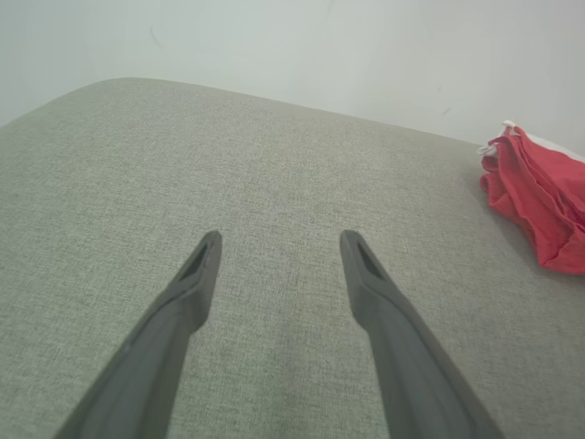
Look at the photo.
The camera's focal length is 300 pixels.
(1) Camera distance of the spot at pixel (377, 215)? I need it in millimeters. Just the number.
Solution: 239
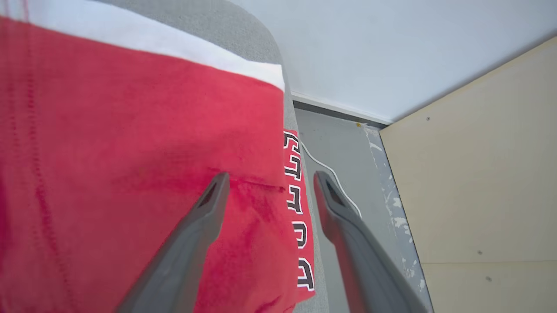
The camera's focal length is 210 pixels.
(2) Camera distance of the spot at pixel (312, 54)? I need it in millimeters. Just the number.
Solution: 538
